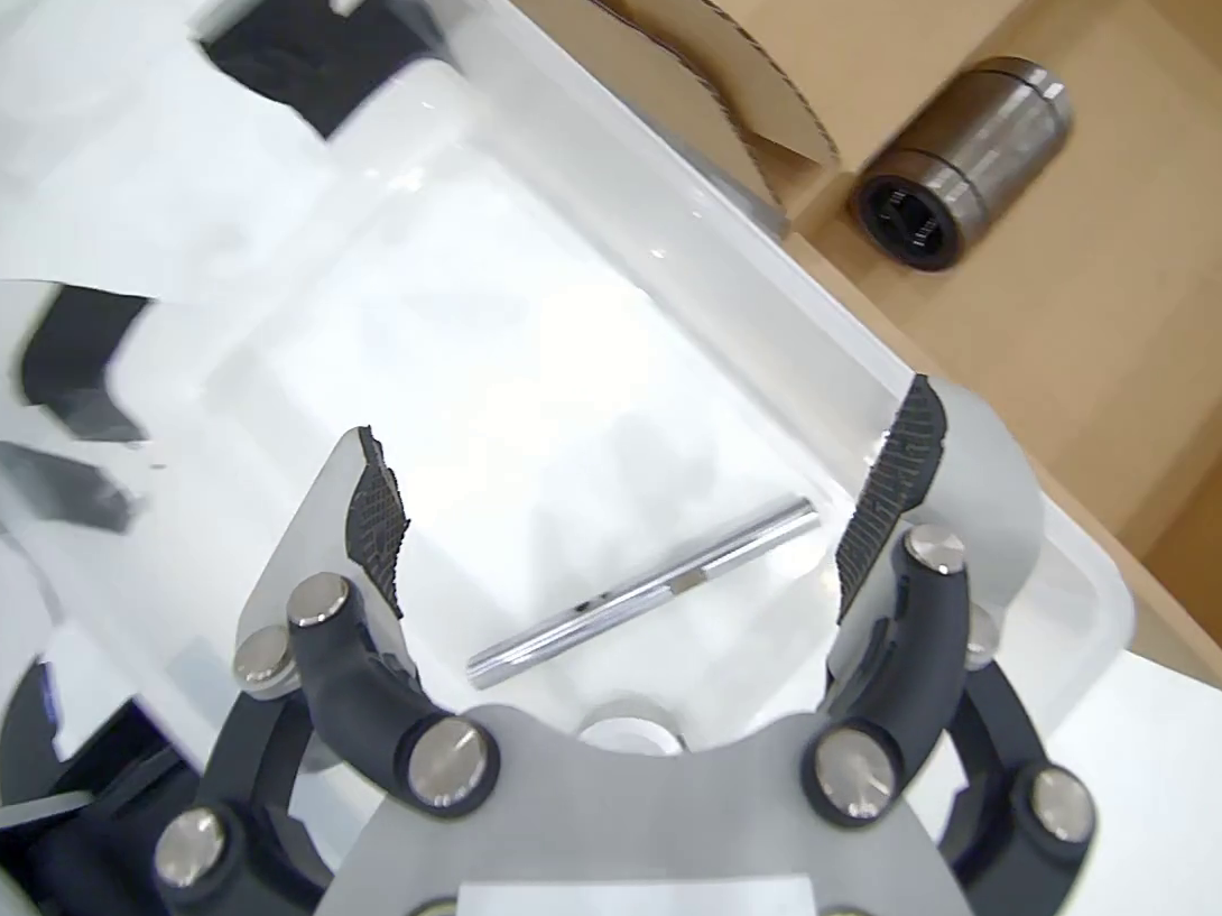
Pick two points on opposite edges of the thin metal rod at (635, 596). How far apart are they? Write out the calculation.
Physical size ≈ 16.1 cm
Endpoints: (468, 677), (814, 510)
Apparent size = √((814 - 468)² + (677 - 510)²) = 384 px
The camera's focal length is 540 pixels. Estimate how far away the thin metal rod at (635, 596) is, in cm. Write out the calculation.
Depth = focal length × physical size / apparent size = 540 × 16.1 / 384 = 22.6 cm
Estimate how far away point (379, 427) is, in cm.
22.9
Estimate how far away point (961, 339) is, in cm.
23.3
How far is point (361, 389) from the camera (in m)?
0.23
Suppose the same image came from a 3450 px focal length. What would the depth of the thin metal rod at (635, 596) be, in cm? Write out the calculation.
Depth = focal length × physical size / apparent size = 3450 × 16.1 / 384 = 144.6 cm
